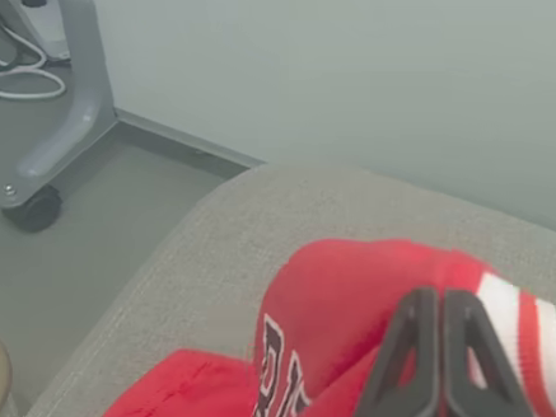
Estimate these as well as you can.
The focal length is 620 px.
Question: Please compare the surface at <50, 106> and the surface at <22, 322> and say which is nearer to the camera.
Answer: The surface at <22, 322>.

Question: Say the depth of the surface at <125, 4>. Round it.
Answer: Around 79 centimeters.

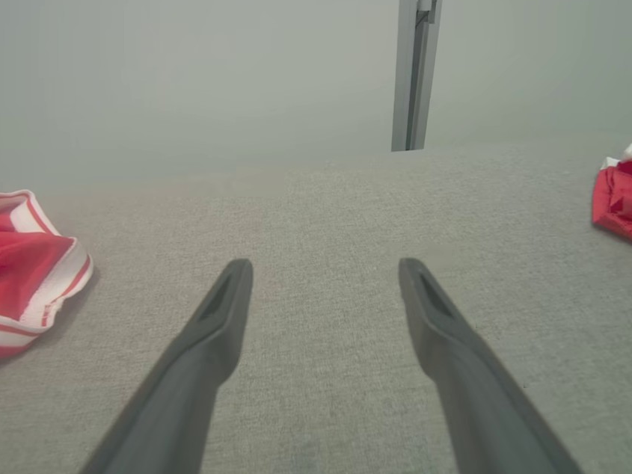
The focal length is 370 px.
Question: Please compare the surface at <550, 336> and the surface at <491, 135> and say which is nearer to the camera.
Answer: The surface at <550, 336>.

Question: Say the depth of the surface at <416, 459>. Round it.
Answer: Around 15 centimeters.

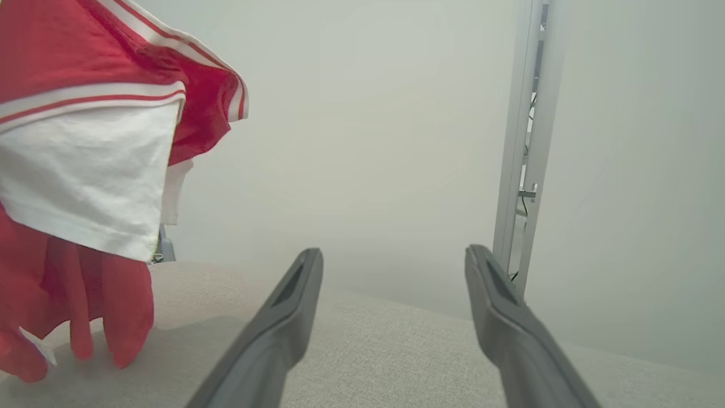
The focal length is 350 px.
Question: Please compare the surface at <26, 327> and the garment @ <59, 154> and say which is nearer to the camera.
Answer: The garment @ <59, 154>.

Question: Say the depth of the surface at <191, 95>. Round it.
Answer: Around 29 centimeters.

